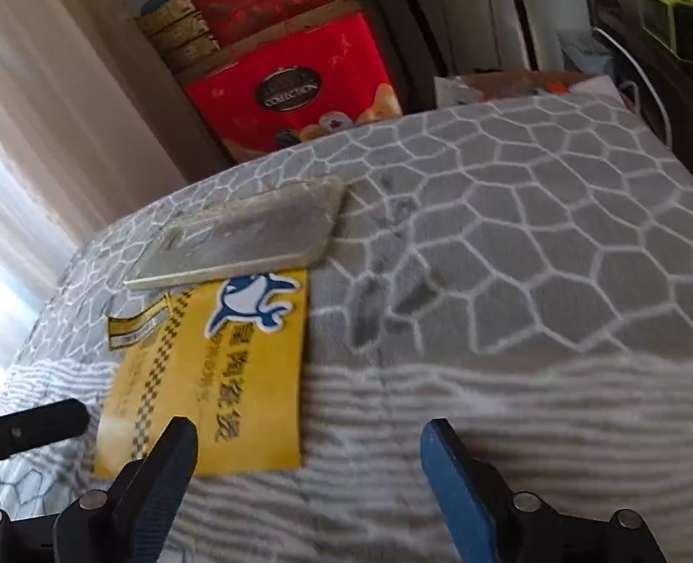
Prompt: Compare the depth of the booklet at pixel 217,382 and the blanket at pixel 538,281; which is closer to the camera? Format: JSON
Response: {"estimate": "blanket"}

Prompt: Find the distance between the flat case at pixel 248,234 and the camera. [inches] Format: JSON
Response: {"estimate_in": 9.7}

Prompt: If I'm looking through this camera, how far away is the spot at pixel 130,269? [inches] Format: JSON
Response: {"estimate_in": 11.6}

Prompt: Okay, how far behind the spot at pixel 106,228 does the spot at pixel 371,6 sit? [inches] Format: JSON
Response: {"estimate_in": 8.4}

